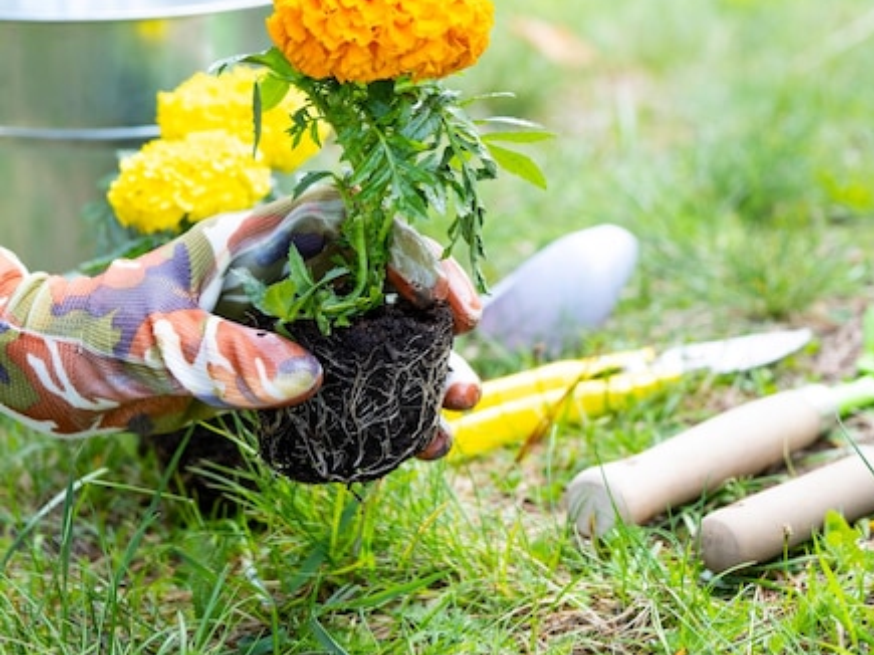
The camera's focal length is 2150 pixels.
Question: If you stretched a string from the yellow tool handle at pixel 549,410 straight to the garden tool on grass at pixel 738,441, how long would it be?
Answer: 10.1 centimetres

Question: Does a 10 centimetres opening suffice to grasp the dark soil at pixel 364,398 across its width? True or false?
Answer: true

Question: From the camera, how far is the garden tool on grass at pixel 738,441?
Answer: 92.2 centimetres

